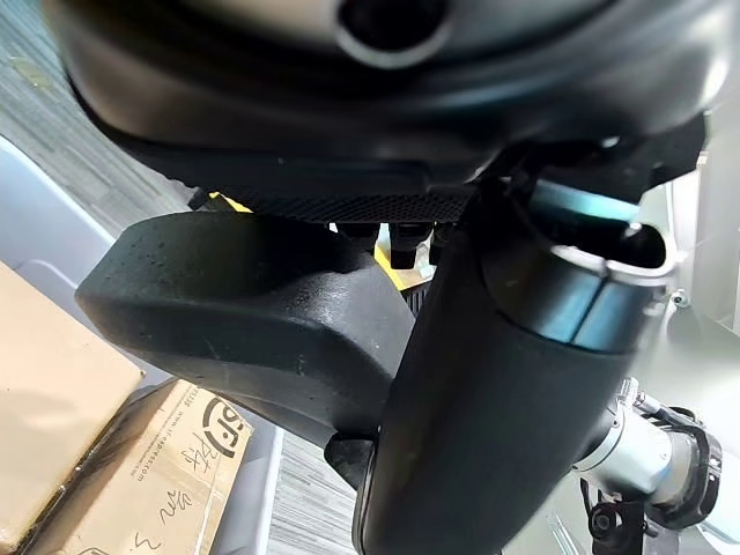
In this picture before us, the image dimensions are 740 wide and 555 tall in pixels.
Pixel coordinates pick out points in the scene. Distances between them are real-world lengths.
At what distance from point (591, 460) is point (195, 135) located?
222 millimetres

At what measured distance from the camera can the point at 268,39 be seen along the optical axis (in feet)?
0.13

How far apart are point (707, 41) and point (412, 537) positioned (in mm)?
97

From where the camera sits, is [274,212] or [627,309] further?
[274,212]

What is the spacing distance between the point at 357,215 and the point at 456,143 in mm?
44

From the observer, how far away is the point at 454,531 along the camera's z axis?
74 mm

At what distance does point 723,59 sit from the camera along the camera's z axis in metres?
0.04

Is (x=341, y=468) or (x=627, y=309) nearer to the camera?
(x=627, y=309)

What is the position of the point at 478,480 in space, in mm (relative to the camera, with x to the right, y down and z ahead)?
(17, 36, 67)

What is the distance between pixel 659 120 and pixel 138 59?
6.6 centimetres

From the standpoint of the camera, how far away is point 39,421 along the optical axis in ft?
1.12

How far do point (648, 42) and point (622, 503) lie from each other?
22.5 centimetres

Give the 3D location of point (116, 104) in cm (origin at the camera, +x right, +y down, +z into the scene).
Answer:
(-3.7, -2.6, 4.7)

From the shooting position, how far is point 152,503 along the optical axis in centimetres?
36.5

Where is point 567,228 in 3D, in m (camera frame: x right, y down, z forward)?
(0.030, -0.011, 0.057)

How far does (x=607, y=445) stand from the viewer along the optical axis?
0.582 ft

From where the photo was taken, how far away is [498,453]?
0.06m

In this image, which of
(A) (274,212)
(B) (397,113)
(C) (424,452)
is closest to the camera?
(B) (397,113)

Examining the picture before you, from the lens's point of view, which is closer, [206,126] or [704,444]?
[206,126]

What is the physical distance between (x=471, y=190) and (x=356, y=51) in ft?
0.12

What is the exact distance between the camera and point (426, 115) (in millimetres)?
44

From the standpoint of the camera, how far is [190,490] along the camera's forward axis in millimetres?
402

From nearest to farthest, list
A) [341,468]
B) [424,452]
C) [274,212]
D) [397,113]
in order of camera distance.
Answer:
[397,113] → [424,452] → [274,212] → [341,468]
